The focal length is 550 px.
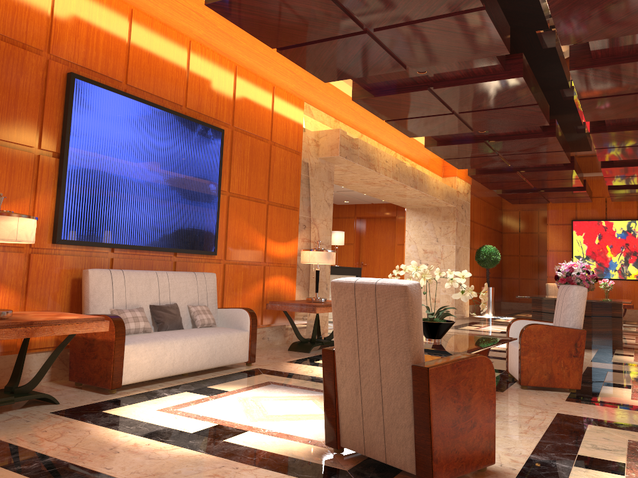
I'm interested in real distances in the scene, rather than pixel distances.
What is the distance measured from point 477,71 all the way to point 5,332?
5386 millimetres

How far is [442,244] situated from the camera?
44.7 ft

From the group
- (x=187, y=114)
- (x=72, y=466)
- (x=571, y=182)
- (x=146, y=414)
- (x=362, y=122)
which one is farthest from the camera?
(x=571, y=182)

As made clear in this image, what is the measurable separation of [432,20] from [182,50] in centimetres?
264

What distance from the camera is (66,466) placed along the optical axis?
2.67m

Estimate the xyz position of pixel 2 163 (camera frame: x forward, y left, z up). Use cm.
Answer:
(420, 240, 41)

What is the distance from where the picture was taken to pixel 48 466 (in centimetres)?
266

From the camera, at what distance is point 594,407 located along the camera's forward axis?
173 inches

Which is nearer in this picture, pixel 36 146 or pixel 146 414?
pixel 146 414

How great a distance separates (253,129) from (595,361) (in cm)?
528

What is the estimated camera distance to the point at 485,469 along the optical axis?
9.21 ft

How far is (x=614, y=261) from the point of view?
15.8 m

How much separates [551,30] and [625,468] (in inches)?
222

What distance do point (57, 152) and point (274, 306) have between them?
126 inches

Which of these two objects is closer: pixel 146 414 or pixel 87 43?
pixel 146 414

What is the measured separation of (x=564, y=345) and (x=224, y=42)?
4.89m

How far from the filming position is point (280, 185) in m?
7.44

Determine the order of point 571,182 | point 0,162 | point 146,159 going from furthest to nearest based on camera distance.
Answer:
point 571,182, point 146,159, point 0,162

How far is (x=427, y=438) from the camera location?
8.24 feet

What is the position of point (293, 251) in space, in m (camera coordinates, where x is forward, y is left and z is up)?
(7.70, 0.36, -0.49)

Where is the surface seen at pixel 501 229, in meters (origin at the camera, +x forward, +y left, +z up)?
(19.48, -6.43, -0.44)

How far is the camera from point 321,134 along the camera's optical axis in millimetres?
8467

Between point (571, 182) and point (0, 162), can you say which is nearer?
point (0, 162)
